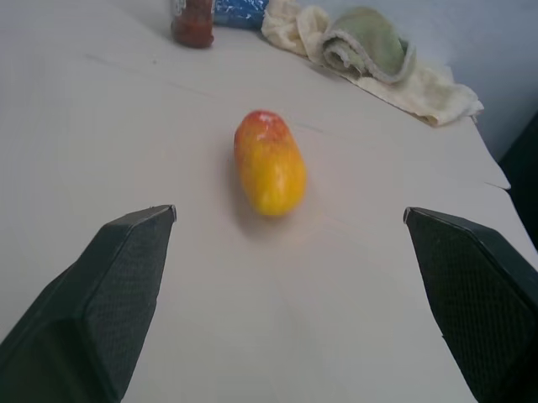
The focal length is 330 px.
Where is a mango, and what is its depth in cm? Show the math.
Location: (270, 164)
Opposite edges: (239, 174), (298, 151)
Apparent size = sqrt((298 - 239)**2 + (174 - 151)**2) = 63 px
Real size ~ 4.9 cm
Distance from the camera = focal length * real size / apparent size = 330 * 4.9 / 63 = 25.7 cm
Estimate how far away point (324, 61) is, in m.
0.532
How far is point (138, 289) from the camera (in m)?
0.074
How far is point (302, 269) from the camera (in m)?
0.232
